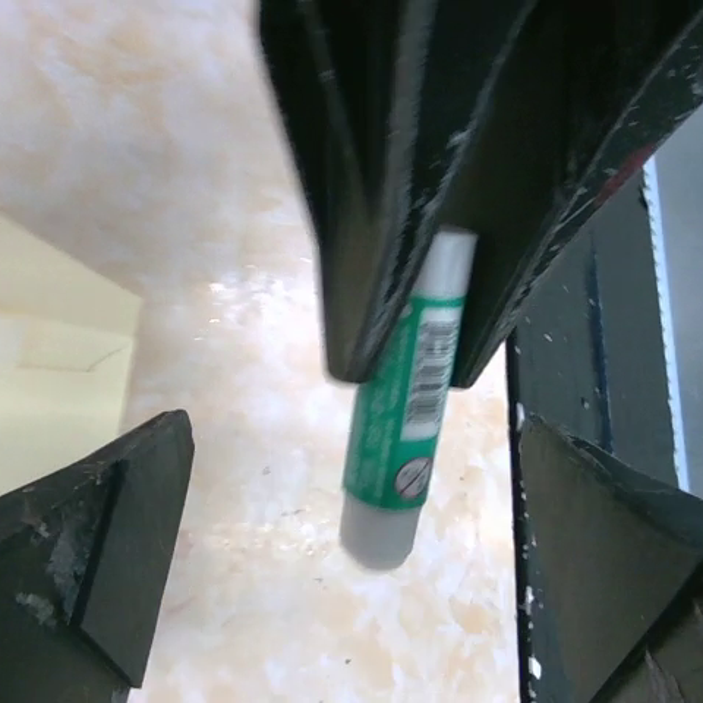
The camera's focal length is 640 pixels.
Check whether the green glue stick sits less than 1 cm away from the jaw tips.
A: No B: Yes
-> A
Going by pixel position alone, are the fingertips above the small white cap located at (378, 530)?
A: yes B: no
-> A
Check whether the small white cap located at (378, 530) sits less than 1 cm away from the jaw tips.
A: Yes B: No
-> B
